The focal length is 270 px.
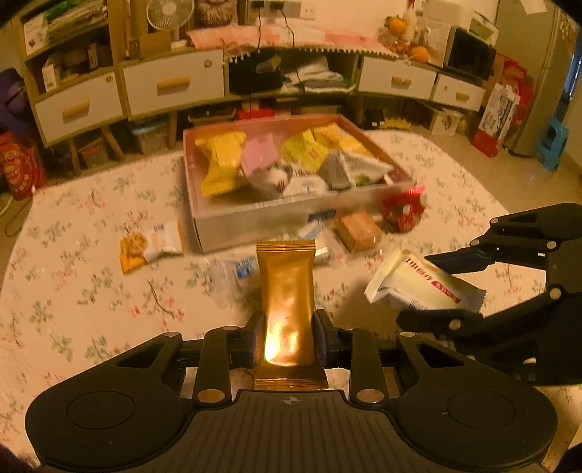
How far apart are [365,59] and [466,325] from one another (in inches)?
45.22

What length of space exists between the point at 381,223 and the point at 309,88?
2.866 ft

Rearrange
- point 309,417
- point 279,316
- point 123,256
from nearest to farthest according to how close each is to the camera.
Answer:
point 309,417, point 279,316, point 123,256

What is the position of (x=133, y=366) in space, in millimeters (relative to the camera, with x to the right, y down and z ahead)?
(-51, 37, 71)

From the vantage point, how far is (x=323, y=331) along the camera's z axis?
0.115 metres

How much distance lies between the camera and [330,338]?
10.6 cm

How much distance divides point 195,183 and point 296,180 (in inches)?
5.66

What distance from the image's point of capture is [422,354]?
8.0cm

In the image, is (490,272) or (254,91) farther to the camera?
(254,91)

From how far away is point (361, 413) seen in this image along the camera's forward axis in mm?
53

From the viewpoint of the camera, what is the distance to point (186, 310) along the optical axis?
0.724ft

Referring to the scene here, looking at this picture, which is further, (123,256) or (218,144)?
(218,144)

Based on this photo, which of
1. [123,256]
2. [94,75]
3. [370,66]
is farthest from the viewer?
[370,66]

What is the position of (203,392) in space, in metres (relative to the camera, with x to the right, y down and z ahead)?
(-0.022, 0.036, 0.060)

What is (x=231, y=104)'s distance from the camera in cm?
94.3

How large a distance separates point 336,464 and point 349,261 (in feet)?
0.758

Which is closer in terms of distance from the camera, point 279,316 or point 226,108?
point 279,316

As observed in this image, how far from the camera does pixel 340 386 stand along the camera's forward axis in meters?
0.184

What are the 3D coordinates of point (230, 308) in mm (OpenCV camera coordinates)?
(-53, 49, 225)

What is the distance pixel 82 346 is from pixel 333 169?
311 mm

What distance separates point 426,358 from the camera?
7.8 cm

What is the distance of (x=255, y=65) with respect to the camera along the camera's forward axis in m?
0.807

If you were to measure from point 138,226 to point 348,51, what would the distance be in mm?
1059
